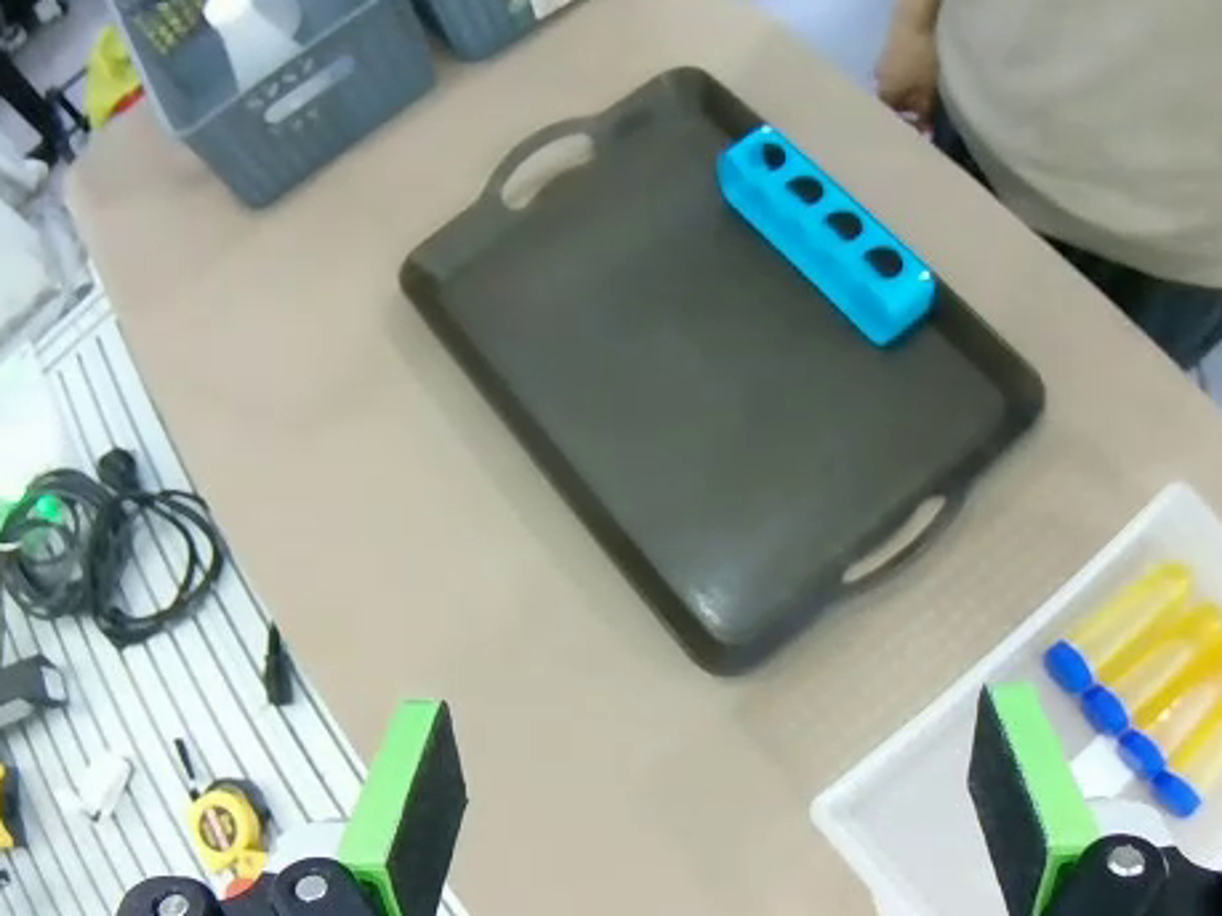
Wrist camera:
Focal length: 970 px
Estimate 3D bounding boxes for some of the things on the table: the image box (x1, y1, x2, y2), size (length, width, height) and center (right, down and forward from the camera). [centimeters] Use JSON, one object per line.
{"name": "dark brown tray", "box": [402, 69, 1044, 674], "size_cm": [42.5, 28.5, 1.6], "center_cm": [5.7, -9.3, 65.9]}

